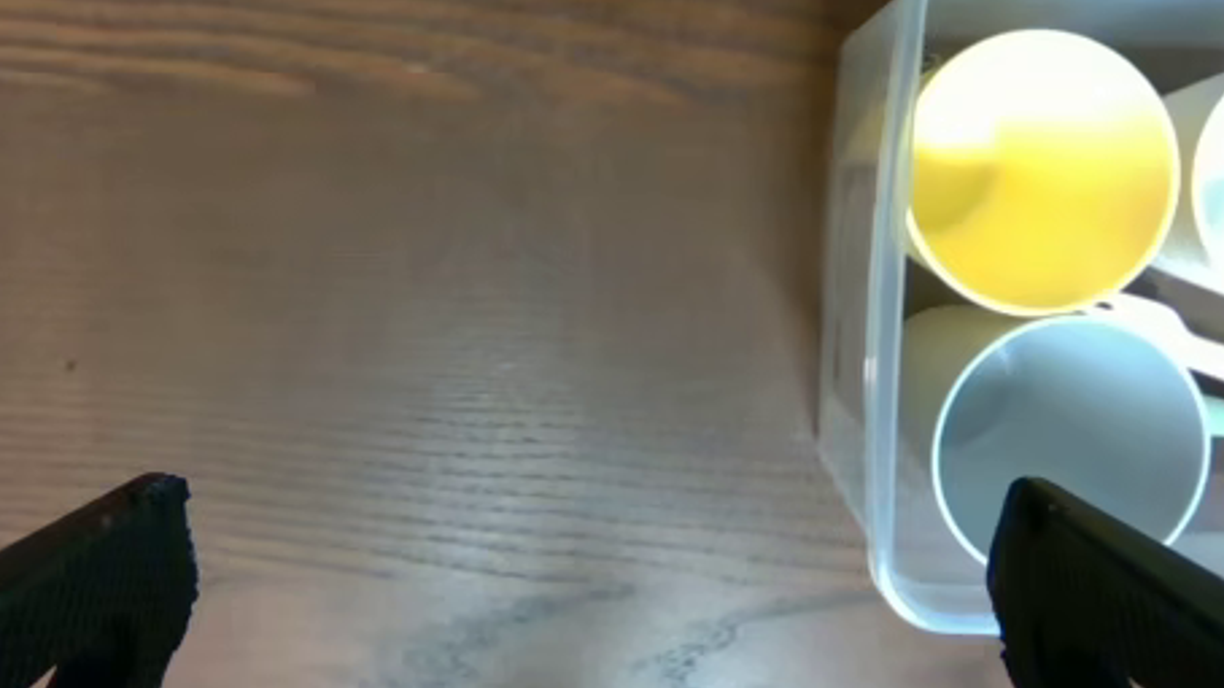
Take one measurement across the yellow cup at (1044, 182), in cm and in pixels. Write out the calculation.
Physical size: about 7.6 cm
Endpoints: (1044, 31), (1044, 314)
Apparent size = 314 - 31 = 283 px
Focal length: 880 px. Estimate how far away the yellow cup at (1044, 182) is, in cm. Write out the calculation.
Depth = focal length * physical size / apparent size = 880 * 7.6 / 283 = 23.6 cm
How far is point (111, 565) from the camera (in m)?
0.082
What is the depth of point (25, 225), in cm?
32.0
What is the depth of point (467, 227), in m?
0.322
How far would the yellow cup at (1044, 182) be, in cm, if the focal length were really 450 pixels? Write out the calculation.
Depth = focal length * physical size / apparent size = 450 * 7.6 / 283 = 12.1 cm
